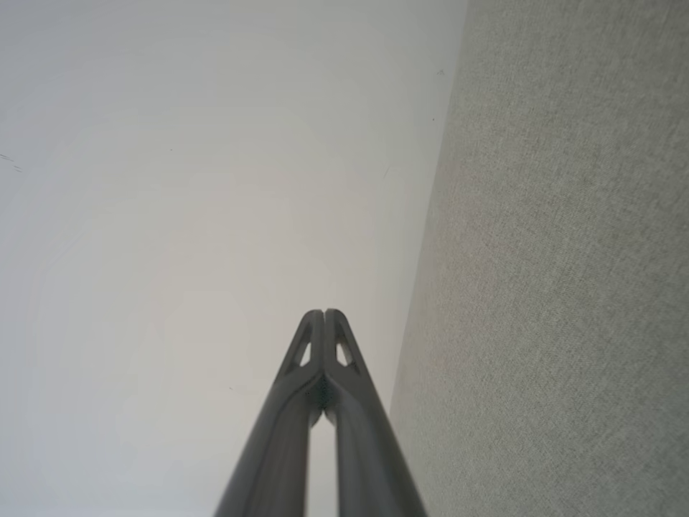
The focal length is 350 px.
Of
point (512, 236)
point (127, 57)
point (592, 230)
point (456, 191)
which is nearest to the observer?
point (592, 230)

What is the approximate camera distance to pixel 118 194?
56.8 centimetres

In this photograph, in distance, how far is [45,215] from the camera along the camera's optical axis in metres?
0.556

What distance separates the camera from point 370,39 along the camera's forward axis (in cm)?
49.8

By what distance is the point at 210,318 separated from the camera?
0.703 m

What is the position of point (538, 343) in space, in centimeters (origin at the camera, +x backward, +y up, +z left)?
(-19.5, -4.6, -10.4)

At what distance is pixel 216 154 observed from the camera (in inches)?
22.07

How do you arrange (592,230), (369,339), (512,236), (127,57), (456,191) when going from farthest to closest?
(369,339) > (127,57) > (456,191) > (512,236) > (592,230)

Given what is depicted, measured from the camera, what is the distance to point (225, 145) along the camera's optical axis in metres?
0.555

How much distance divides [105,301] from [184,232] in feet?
0.643

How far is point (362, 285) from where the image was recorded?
706mm

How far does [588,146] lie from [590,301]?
0.070m

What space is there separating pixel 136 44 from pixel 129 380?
62.9cm

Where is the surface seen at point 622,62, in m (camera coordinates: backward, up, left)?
(-0.145, 0.079, -0.112)

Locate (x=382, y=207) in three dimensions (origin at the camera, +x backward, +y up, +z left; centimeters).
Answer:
(-62.7, 8.8, -6.6)

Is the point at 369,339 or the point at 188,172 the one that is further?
the point at 369,339

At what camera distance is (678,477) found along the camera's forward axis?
124 mm

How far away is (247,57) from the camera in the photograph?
0.498m

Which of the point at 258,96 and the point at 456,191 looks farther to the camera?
the point at 258,96

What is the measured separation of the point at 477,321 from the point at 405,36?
1.411 feet

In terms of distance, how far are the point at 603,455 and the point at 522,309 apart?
0.078 metres

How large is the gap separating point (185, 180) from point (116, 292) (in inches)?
9.86

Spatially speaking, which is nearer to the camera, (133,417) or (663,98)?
(663,98)
